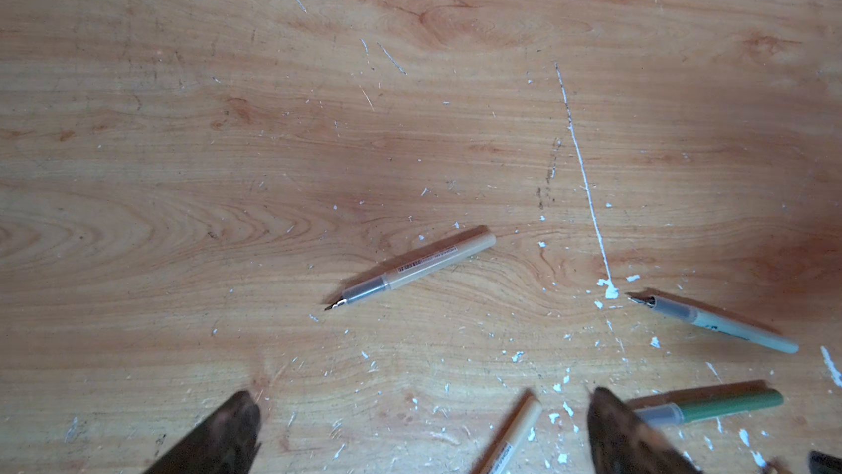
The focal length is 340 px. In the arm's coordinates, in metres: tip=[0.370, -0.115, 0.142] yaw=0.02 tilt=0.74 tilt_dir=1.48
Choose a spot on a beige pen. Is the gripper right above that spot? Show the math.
Beige pen: at (493, 462)
Going straight down, the gripper lands at: (394, 356)
Offset right in the picture ~ 0.061 m
Offset up in the picture ~ -0.057 m
Picture right, in the arm's axes = (cos(yaw), sin(yaw)) = (cos(0.02), sin(0.02)) = (1.000, 0.020)
Picture up, in the arm's axes = (-sin(yaw), cos(yaw)) = (-0.020, 1.000)
Move = offset right * picture right + offset up * picture up = 0.061 * (1.000, 0.020) + (-0.057) * (-0.020, 1.000) = (0.062, -0.056) m
Goal = tip + move = (0.370, -0.115) + (0.062, -0.056) = (0.432, -0.171) m
Distance to move = sqrt(0.062**2 + (-0.056)**2) = 0.084 m
Lined up (within 0.02 m)? 0.084 >= 0.02, so no
